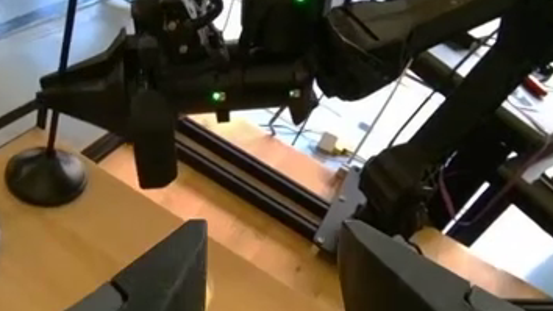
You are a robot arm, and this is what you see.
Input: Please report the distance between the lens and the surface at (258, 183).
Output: About 74.5 centimeters.
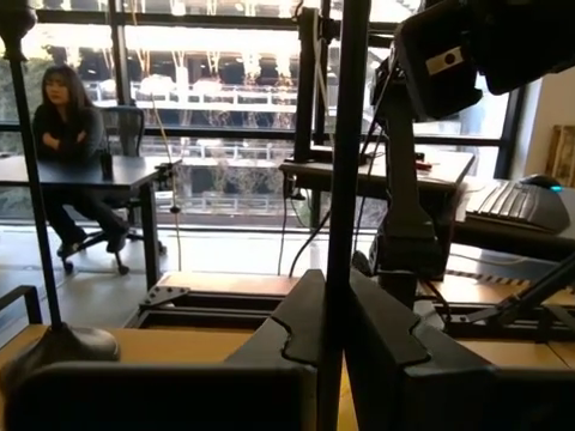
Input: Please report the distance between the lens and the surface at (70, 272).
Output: About 257.2 centimeters.
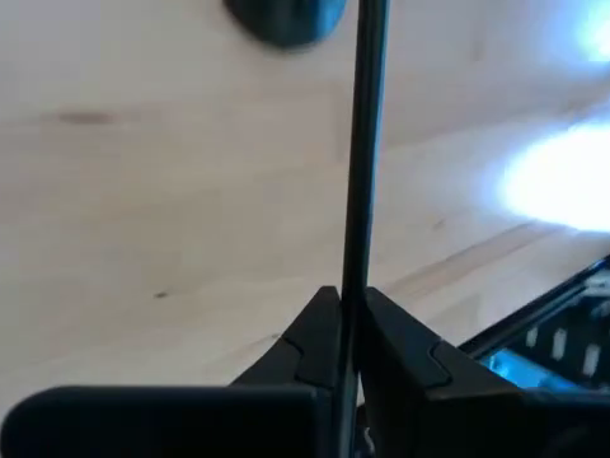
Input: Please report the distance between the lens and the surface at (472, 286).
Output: About 34.5 centimeters.
